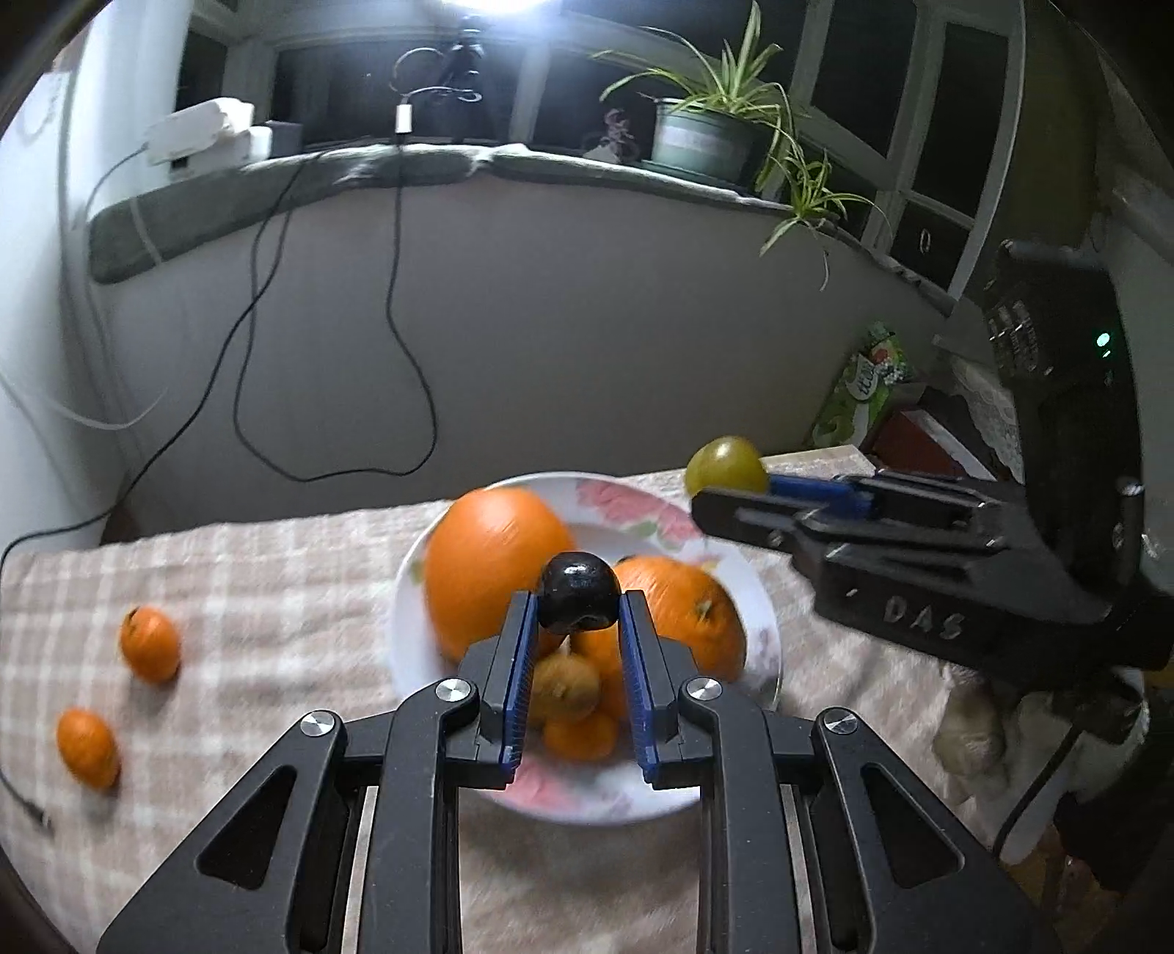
Would the small dark round fruit near [577, 584] go between two walls 0.039 m apart? (Y/N)
=> Y
Identify whichever of the green fruit near [727, 461] and the small dark round fruit near [577, 584] lies farther from the camera.
=> The green fruit
The potted plant near [706, 130] is how far from the camera?
=> Approximately 0.424 m
